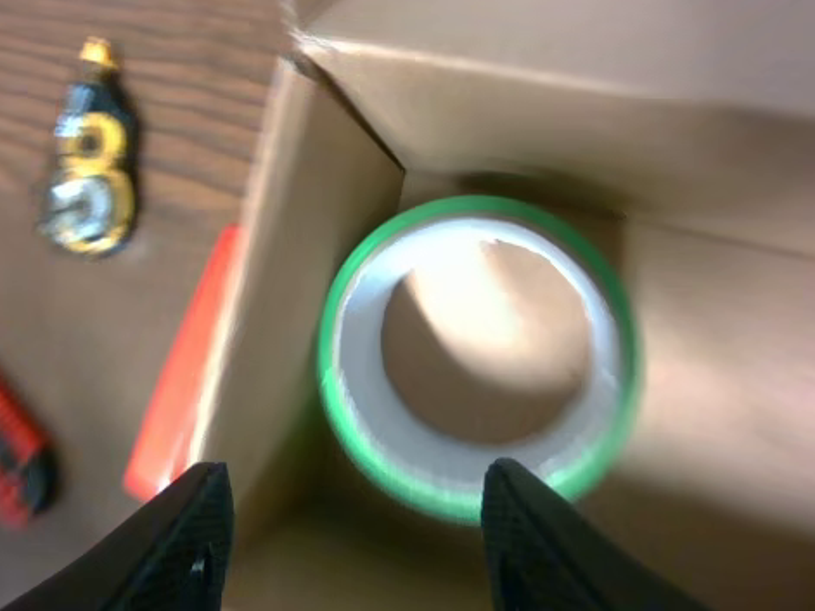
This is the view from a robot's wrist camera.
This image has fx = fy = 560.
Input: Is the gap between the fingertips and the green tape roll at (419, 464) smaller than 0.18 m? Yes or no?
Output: yes
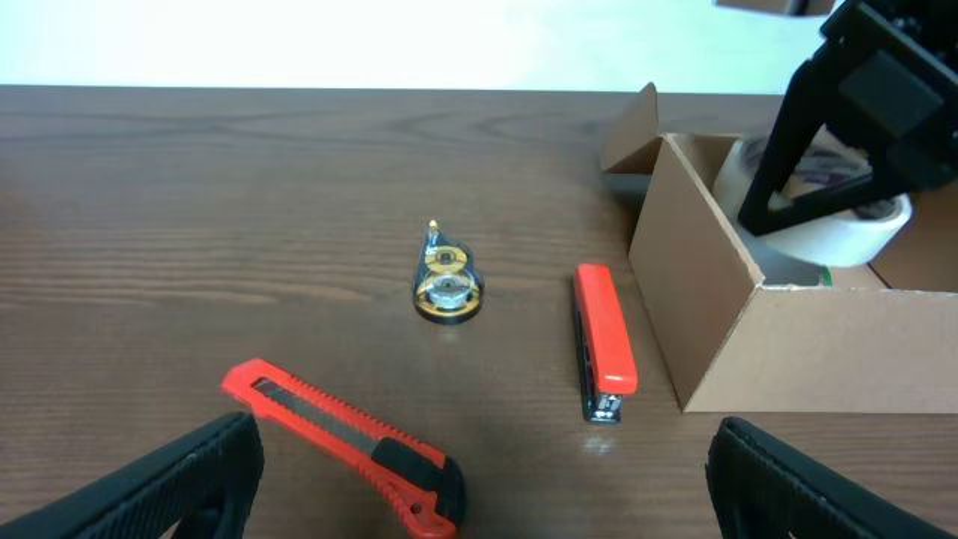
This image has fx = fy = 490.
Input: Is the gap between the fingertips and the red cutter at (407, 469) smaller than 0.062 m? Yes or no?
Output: no
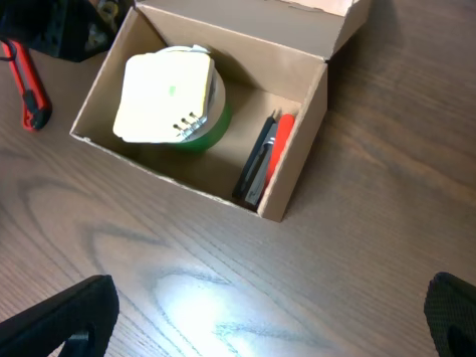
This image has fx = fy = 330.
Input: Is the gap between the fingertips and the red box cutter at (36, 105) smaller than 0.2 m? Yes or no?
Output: no
